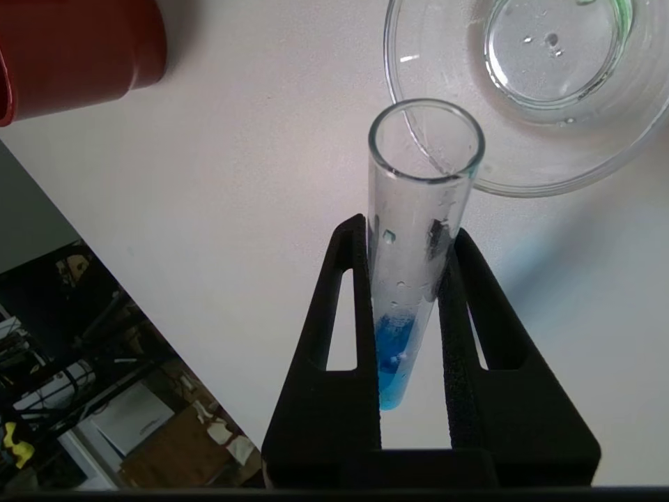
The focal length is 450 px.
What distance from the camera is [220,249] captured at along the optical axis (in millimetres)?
339

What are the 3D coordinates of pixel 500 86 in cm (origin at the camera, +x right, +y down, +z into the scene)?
(6.5, -6.4, 17.1)

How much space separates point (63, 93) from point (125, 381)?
2274mm

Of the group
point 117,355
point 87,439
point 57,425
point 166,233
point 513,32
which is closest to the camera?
point 513,32

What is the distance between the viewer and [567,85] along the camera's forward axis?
0.16 meters

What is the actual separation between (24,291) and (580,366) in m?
1.76

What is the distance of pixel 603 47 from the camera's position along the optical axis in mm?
145

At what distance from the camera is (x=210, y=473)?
2300mm

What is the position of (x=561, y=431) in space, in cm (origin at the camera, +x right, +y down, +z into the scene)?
(3.5, 2.8, 6.8)

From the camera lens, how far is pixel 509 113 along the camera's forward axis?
17.3 centimetres

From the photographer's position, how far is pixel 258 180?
0.28 meters

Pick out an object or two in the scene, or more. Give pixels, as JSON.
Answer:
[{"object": "beaker", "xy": [654, 117]}, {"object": "blue liquid", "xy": [389, 362]}]

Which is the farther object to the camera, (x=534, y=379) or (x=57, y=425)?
(x=57, y=425)

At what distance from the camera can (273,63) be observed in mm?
235

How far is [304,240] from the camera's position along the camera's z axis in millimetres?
279

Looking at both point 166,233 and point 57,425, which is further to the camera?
point 57,425

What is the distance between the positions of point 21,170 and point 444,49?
65.9 centimetres

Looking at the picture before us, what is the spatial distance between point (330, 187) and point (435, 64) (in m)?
0.09
